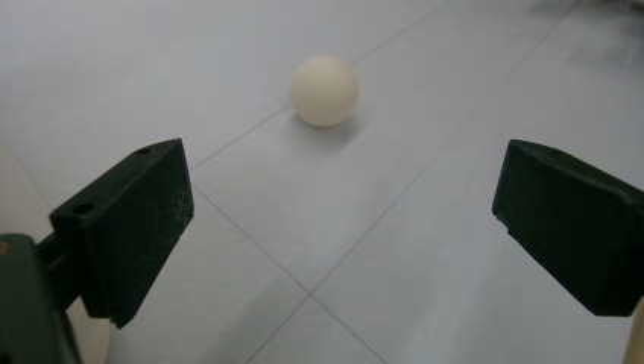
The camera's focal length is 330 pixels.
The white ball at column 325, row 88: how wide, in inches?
About 1.4 inches.
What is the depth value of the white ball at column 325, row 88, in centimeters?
About 17.5 centimeters.
